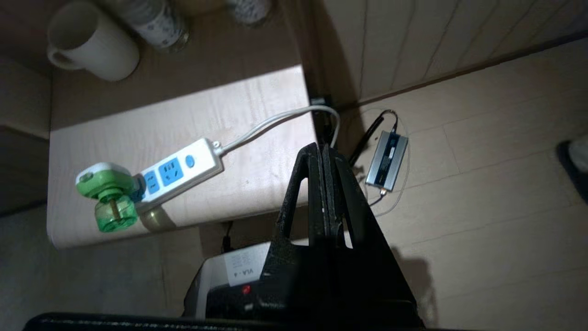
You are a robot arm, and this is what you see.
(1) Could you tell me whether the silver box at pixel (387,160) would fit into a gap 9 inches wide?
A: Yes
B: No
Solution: A
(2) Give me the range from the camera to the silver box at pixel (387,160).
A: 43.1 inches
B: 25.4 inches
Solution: A
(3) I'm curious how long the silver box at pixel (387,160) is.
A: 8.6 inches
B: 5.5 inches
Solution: A
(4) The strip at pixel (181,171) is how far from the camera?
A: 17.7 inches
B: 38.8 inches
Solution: A
